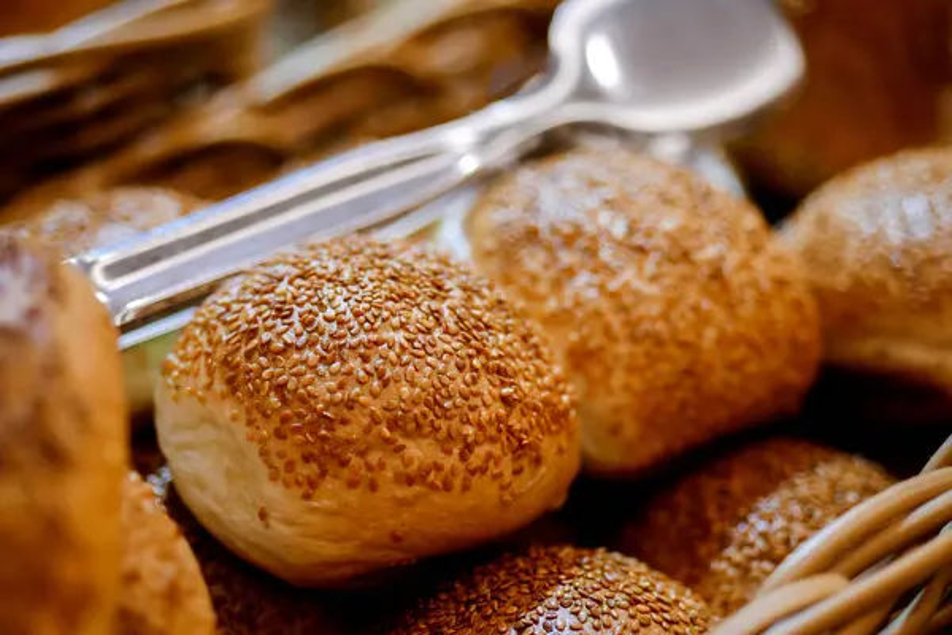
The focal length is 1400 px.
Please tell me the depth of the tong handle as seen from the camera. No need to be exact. 332 mm
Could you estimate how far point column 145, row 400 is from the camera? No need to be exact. 317 mm
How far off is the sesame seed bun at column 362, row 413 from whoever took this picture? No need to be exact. 279 mm
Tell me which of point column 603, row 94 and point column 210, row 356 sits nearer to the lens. point column 210, row 356
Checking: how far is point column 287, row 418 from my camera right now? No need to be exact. 277 mm
